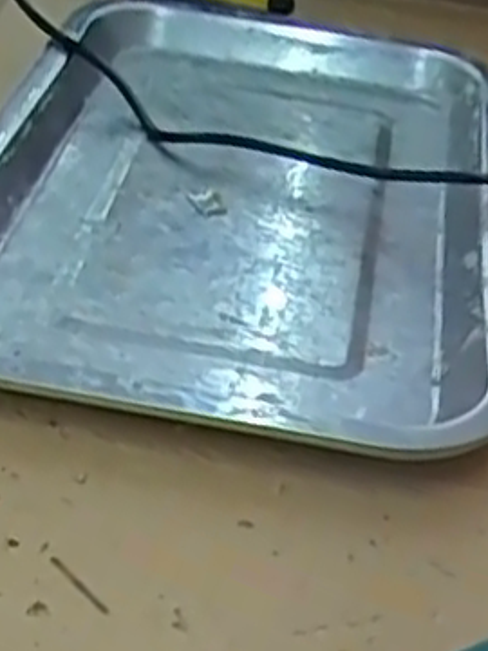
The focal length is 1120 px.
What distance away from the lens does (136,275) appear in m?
0.409

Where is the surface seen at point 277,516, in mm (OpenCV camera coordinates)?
(10, 56, 326)

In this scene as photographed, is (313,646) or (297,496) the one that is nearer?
(313,646)

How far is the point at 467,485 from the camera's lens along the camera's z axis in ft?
1.126

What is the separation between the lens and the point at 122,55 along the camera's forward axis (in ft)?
1.837

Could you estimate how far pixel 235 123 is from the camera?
0.510 m

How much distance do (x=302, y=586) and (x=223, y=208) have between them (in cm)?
19.0

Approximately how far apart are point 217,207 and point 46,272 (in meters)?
0.080

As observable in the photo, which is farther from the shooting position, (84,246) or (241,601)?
(84,246)

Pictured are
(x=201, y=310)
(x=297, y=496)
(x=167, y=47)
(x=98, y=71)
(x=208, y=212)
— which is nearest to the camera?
(x=297, y=496)

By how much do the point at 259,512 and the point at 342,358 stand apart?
7.9 cm

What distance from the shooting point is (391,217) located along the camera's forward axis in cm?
47.0

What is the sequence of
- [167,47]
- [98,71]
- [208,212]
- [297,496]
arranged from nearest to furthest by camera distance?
[297,496], [208,212], [98,71], [167,47]

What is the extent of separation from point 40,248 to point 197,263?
0.059 meters

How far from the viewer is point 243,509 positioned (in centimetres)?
32.8

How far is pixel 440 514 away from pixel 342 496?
30 mm

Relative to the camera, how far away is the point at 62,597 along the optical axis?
11.54 inches

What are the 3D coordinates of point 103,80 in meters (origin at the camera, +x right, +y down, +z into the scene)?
(-0.064, -0.111, 0.515)

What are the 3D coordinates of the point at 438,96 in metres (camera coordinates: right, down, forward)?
(0.096, -0.112, 0.558)

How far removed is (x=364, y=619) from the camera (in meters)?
0.299

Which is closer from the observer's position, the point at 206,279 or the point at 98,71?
the point at 206,279

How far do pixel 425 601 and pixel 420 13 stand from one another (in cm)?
45.6

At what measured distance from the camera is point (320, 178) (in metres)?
0.470
